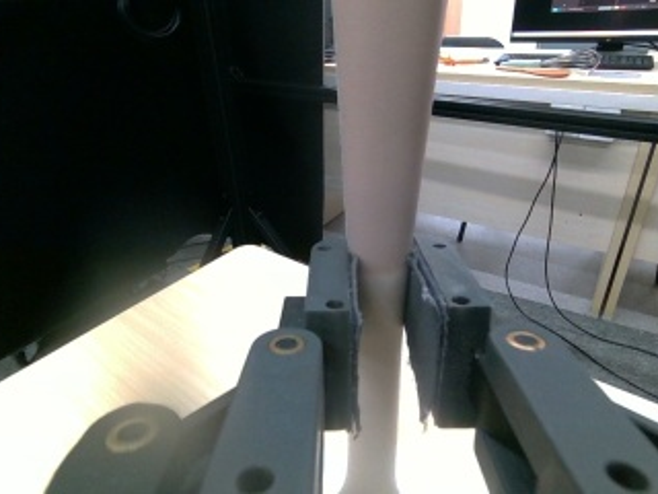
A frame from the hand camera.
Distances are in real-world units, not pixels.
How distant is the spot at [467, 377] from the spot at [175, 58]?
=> around 1.50 m
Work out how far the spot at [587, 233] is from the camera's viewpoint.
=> around 1.38 m
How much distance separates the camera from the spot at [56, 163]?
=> around 1.19 m
